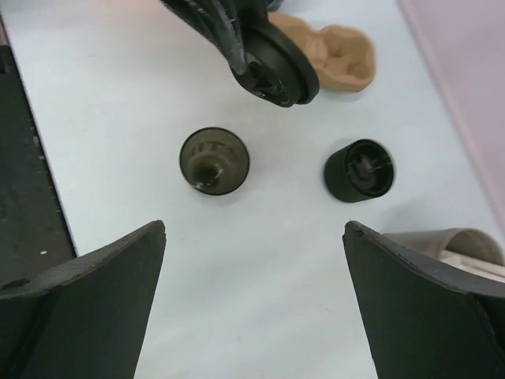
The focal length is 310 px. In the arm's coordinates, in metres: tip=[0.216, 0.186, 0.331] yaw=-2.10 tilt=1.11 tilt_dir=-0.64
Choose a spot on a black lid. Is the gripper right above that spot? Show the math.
Black lid: at (358, 171)
Where the gripper would land: (209, 248)
Gap right in the image: about 0.215 m
Gap up in the image: about 0.111 m
Image right, in the arm's axes = (cos(yaw), sin(yaw)) = (cos(-2.10), sin(-2.10)) = (-0.505, -0.863)
Image up, in the arm's axes = (-sin(yaw), cos(yaw)) = (0.863, -0.505)
Move = gap right * image right + gap up * image up = 0.215 * (-0.505, -0.863) + 0.111 * (0.863, -0.505) = (-0.013, -0.242) m
Target = tip + move = (0.216, 0.186) + (-0.013, -0.242) = (0.203, -0.056) m
Distance to move = sqrt((-0.013)^2 + (-0.242)^2) = 0.242 m
Lined up (within 0.02 m)? 0.242 >= 0.02, so no
